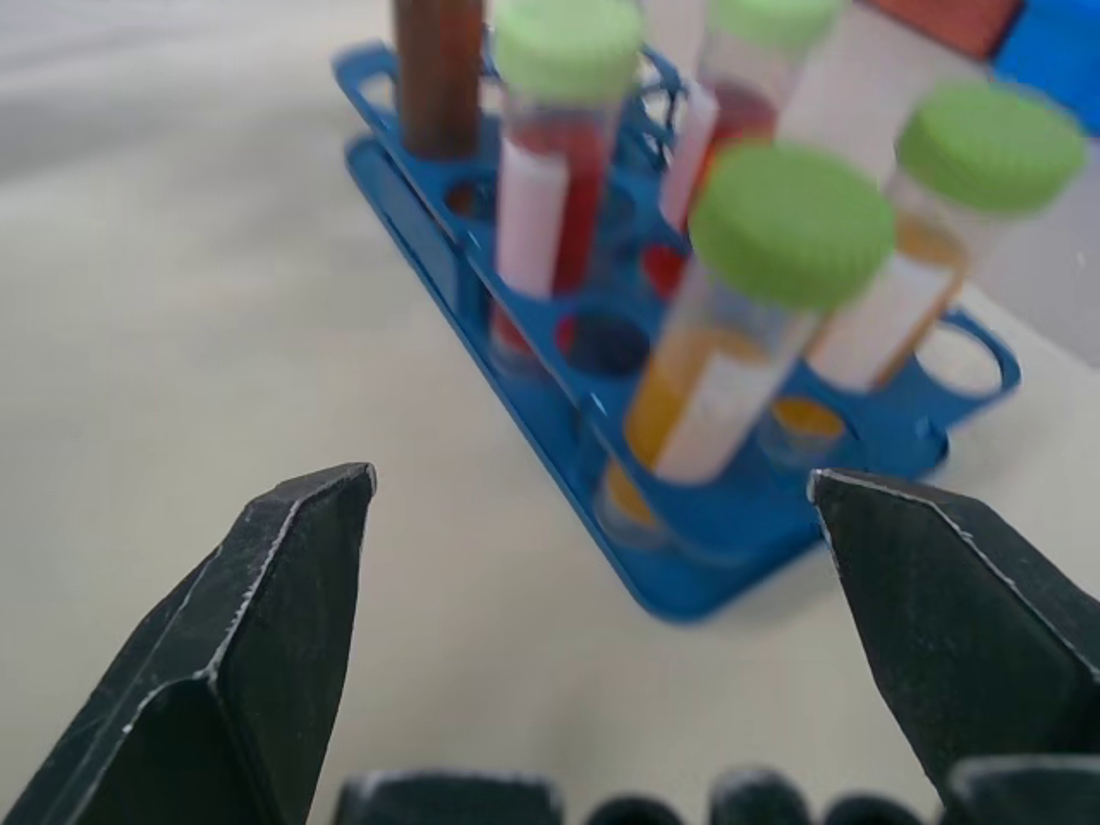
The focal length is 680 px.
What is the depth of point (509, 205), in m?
0.178
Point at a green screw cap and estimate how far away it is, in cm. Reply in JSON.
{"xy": [559, 50], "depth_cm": 14.1}
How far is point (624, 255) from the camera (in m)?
0.209
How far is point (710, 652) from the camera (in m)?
0.185
